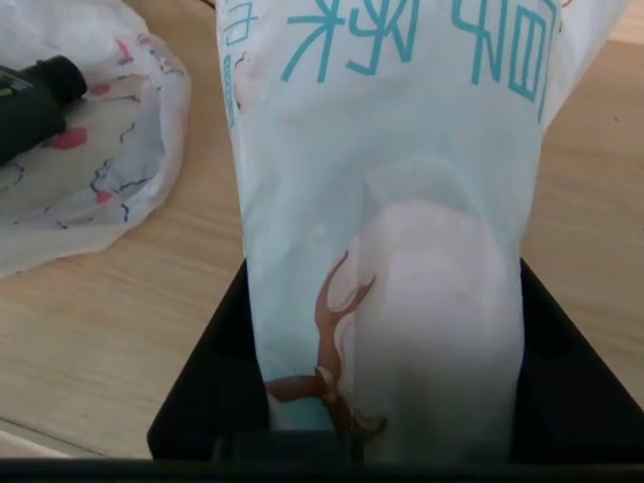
Q: At which pixel can you see any bag, and how far away, in inches?
A: x=39, y=175, 10.4 inches
